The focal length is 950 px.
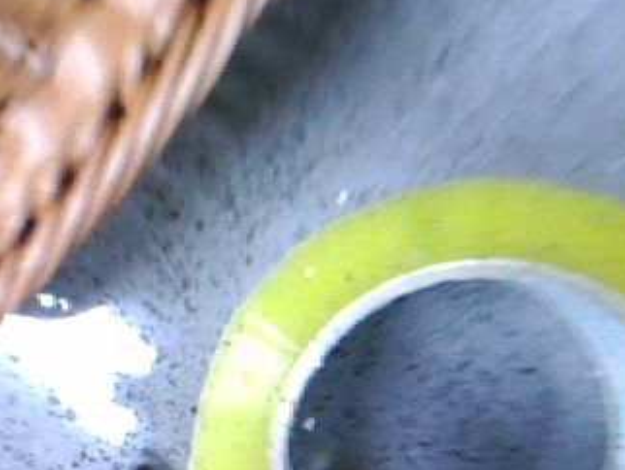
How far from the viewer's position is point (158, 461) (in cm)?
22.9

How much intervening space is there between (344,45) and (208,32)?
0.073 m

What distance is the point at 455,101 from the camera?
0.755 ft

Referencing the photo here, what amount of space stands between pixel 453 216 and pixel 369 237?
0.051 feet

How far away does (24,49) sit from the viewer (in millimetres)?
218

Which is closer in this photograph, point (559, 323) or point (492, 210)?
point (492, 210)

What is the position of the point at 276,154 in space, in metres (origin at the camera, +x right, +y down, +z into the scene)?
(-0.009, -0.019, 0.230)

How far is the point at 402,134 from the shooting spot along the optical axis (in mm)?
230

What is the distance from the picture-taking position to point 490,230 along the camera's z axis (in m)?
0.179

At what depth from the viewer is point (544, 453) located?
0.229m

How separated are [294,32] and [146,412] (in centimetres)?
9.9

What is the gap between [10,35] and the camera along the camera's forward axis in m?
0.218

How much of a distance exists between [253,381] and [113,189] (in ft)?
0.149

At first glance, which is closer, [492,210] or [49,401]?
[492,210]

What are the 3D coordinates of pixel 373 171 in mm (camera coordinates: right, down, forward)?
(14, -15, 230)

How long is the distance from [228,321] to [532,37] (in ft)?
0.320

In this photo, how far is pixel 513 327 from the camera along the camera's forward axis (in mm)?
230

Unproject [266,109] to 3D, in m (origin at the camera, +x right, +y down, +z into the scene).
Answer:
(-0.011, -0.030, 0.229)

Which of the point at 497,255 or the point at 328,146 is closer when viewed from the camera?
the point at 497,255

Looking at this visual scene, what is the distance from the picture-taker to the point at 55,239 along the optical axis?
0.164 metres

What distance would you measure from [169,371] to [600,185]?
11.1 cm
